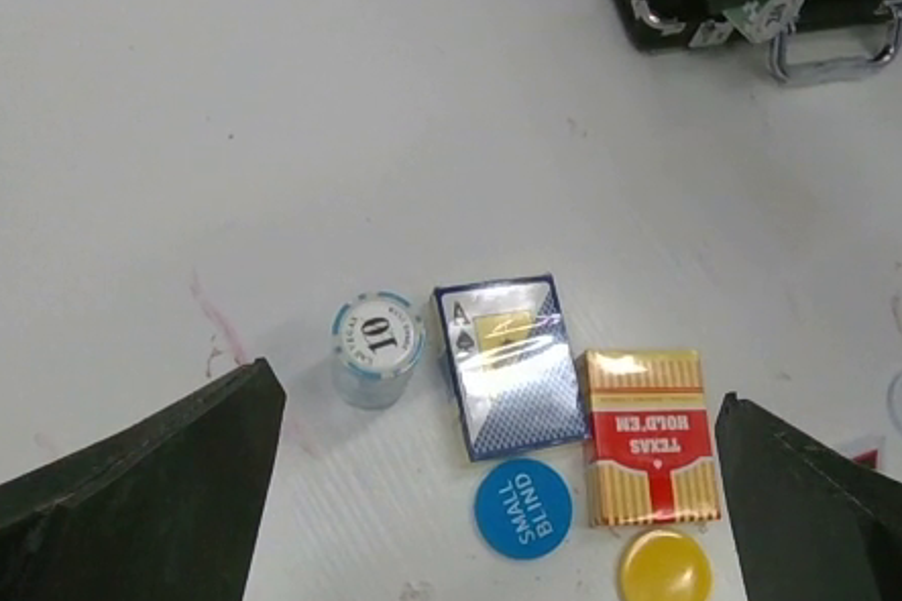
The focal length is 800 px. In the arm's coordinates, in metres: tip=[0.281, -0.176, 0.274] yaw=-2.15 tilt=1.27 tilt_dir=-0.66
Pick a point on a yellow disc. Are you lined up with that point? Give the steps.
Yellow disc: pixel (666, 579)
Spot straight below the gripper: (379, 557)
Offset right in the image ≈ 0.147 m
Offset up in the image ≈ -0.009 m
Image right, in the arm's axes = (cos(yaw), sin(yaw)) = (cos(-2.15), sin(-2.15)) = (-0.547, -0.837)
Image up, in the arm's axes = (-sin(yaw), cos(yaw)) = (0.837, -0.547)
Move = offset right × image right + offset up × image up = 0.147 × (-0.547, -0.837) + (-0.009) × (0.837, -0.547) = (-0.088, -0.118) m
New position = tip + move = (0.281, -0.176) + (-0.088, -0.118) = (0.193, -0.294) m
Distance to move = √((-0.088)² + (-0.118)²) = 0.147 m
Lined up (within 0.02 m)? 0.147 ≥ 0.02, so no
